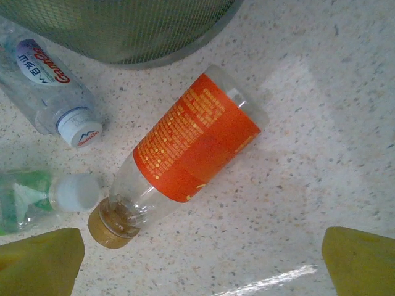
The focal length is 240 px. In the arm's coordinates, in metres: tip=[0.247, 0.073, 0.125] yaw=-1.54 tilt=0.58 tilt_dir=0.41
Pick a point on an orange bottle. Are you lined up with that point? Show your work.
Orange bottle: at (191, 144)
Spot straight below the gripper: (233, 200)
Error right in the picture: about -0.018 m
Error up in the picture: about 0.043 m
Picture right, in the arm's axes = (cos(yaw), sin(yaw)) = (cos(-1.54), sin(-1.54)) = (0.031, -1.000)
Picture up, in the arm's axes = (-sin(yaw), cos(yaw)) = (1.000, 0.031)
Move = error right * picture right + error up * picture up = -0.018 * (0.031, -1.000) + 0.043 * (1.000, 0.031) = (0.042, 0.019) m
New position = tip + move = (0.247, 0.073) + (0.042, 0.019) = (0.289, 0.092) m
Length of the move = sqrt(0.042^2 + 0.019^2) = 0.046 m
Lined up (within 0.02 m)? 0.046 >= 0.02, so no
